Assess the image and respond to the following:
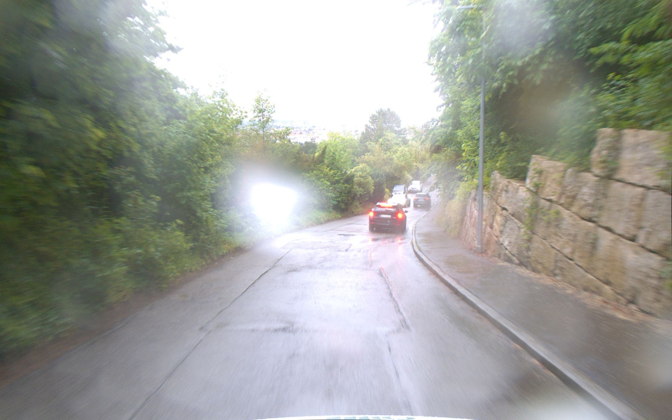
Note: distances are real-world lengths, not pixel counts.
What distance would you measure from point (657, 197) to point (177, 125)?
10.1 meters

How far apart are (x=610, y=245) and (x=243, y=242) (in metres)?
12.5

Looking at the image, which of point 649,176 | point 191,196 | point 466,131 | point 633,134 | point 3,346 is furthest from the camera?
point 466,131

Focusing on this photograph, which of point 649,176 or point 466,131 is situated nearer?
point 649,176

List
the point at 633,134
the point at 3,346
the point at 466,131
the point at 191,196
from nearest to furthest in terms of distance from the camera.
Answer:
the point at 3,346, the point at 633,134, the point at 191,196, the point at 466,131

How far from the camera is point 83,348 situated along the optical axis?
5979mm

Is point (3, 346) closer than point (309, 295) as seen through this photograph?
Yes

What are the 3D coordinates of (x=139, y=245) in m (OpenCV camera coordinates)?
(-3.45, 0.63, 9.62)

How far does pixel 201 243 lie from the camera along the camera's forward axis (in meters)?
13.3

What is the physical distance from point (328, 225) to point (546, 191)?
21.9 metres

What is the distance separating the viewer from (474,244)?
17701 millimetres

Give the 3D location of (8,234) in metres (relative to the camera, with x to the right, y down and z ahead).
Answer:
(-3.57, 0.28, 6.06)

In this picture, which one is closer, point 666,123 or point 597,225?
point 666,123

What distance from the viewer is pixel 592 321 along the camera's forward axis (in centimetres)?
659

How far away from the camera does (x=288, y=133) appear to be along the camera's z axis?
1247 inches

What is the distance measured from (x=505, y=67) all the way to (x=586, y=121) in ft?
11.2

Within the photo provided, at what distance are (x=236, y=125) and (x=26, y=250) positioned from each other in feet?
39.6

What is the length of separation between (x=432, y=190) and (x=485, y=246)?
16.4 m

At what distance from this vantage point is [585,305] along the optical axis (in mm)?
7484

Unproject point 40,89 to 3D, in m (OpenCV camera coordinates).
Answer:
(-3.60, -1.33, 6.75)

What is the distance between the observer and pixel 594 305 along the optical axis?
7.45 m

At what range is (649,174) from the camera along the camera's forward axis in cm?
717

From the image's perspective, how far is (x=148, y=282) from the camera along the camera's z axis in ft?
30.2
